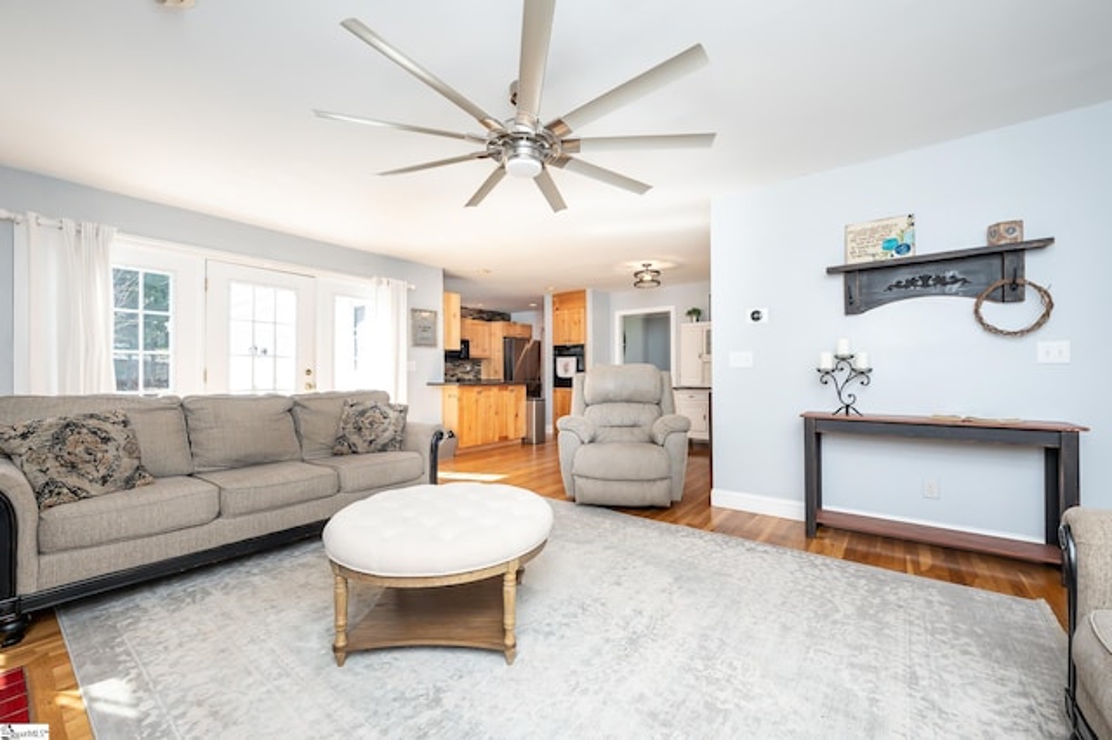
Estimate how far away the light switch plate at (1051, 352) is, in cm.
256.6
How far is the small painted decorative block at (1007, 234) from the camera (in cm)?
267.2
